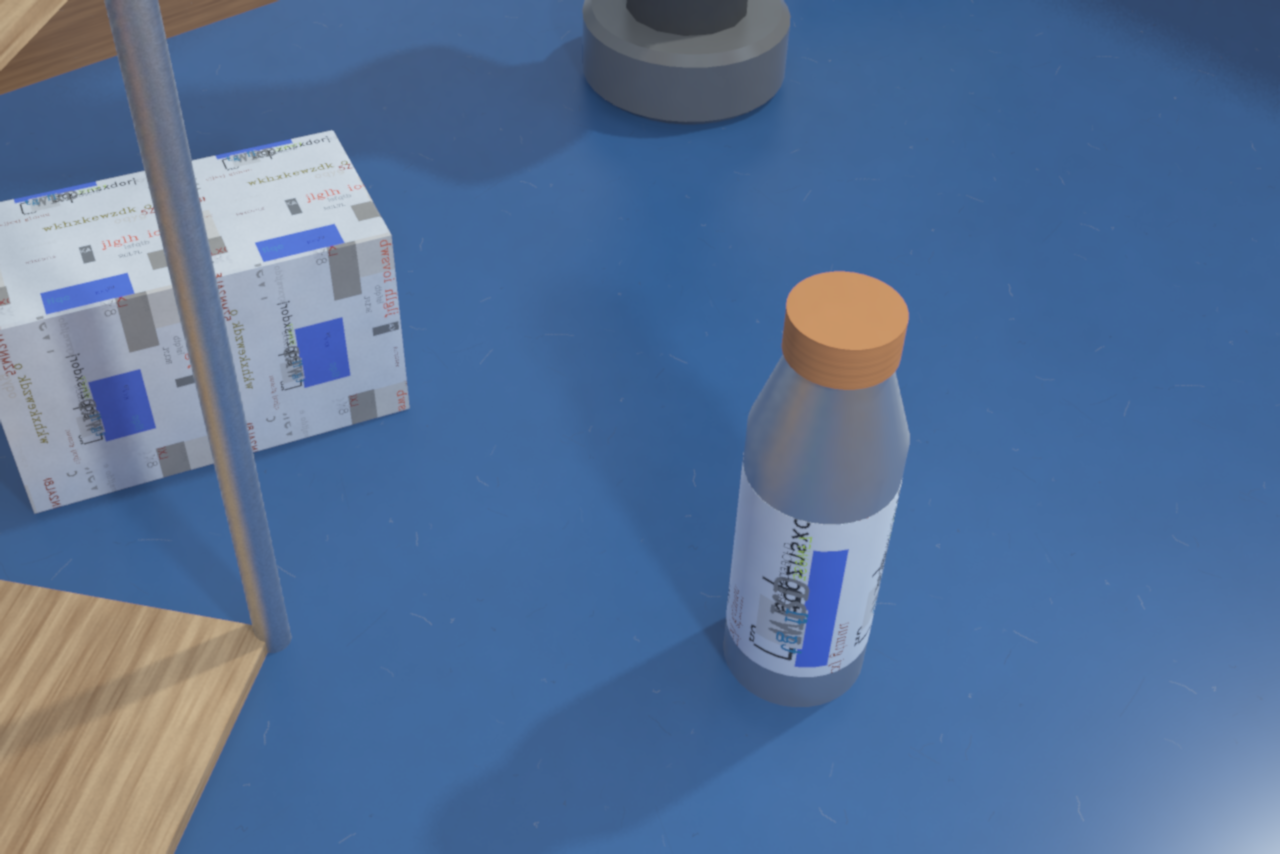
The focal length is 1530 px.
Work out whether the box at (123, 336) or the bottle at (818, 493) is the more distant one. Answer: The box
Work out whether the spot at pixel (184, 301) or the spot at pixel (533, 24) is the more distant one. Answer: The spot at pixel (533, 24)
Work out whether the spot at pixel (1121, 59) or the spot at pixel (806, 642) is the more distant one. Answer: The spot at pixel (1121, 59)
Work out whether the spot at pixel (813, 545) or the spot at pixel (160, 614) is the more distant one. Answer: The spot at pixel (160, 614)
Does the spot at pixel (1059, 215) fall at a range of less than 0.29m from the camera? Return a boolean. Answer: False
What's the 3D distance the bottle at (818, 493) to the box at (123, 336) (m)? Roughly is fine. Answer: Around 0.22m
